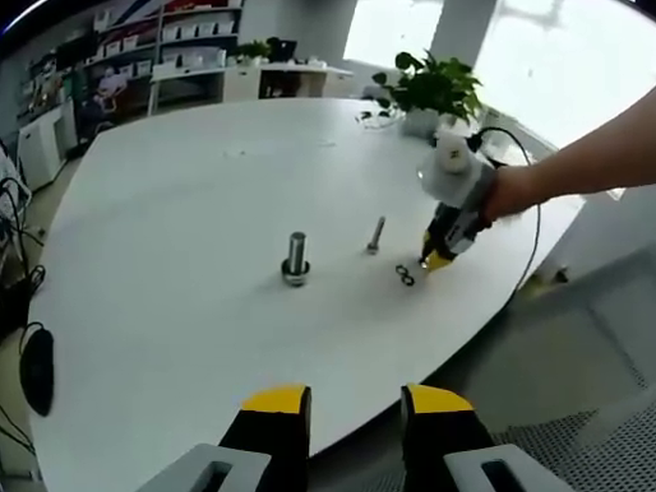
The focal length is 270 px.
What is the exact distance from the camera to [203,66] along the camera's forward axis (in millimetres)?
2480

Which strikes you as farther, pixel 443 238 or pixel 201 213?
pixel 201 213

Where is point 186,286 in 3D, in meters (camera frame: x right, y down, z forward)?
(-0.182, 0.048, 0.312)

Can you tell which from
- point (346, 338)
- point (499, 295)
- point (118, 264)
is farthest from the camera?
point (499, 295)

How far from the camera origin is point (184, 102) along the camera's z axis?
12.964 feet

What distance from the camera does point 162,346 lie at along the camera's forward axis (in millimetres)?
246

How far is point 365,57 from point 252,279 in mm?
4561

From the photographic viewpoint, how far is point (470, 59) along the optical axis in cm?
232.0

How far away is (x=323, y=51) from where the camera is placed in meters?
4.095

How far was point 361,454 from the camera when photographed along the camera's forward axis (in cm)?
19.7

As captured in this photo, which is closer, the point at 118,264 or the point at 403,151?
the point at 118,264

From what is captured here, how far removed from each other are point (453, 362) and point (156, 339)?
0.356 meters

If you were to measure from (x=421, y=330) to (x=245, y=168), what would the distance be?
46.8cm

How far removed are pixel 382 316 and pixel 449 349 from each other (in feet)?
0.316

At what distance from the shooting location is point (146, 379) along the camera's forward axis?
0.213 metres

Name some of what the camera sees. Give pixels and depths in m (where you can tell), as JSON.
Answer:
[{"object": "potted plant", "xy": [434, 84], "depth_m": 0.815}, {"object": "black cable", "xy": [536, 227]}, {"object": "slim stud", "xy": [375, 236], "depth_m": 0.390}, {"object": "grey mesh chair", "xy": [590, 454]}, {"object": "thick bolt", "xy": [296, 258], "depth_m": 0.315}]

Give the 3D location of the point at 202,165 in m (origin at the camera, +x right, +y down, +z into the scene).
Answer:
(-0.287, -0.187, 0.551)

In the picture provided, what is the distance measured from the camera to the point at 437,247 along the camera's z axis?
358 millimetres
